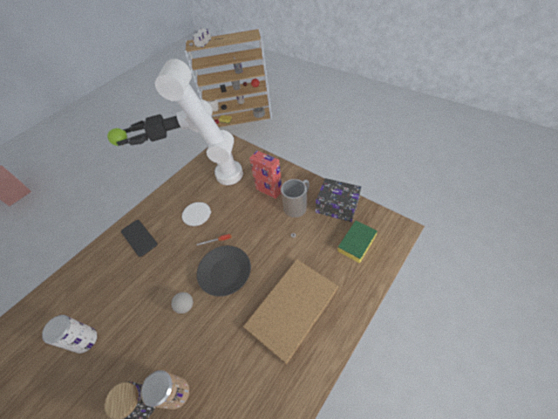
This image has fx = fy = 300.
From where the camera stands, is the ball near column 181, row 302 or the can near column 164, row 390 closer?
the can
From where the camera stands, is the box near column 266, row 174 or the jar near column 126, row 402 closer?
the jar
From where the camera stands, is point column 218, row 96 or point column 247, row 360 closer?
point column 247, row 360
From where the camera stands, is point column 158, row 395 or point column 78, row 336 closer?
point column 158, row 395
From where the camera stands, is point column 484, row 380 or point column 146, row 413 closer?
point column 146, row 413
